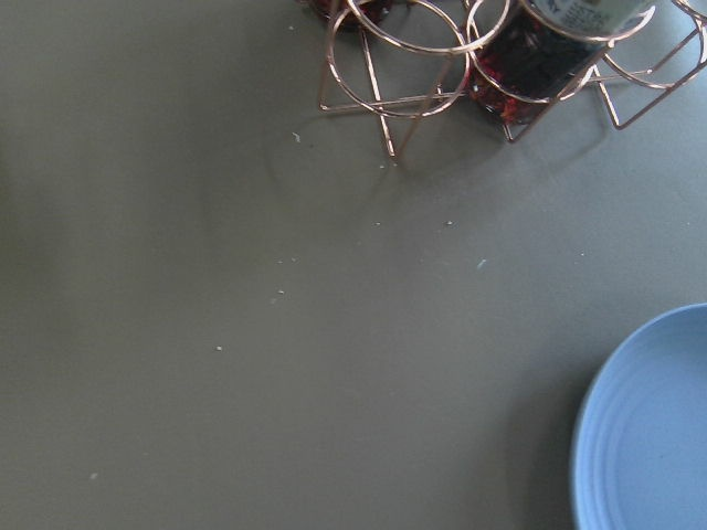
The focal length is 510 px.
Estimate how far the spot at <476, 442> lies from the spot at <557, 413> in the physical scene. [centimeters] 5.8 centimeters
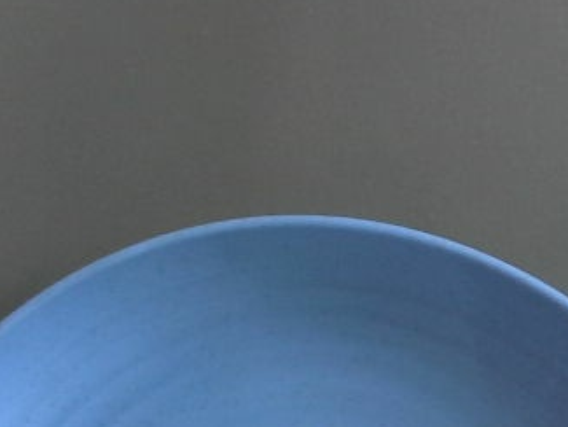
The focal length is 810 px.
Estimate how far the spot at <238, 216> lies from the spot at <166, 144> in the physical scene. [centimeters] 3.1 centimeters
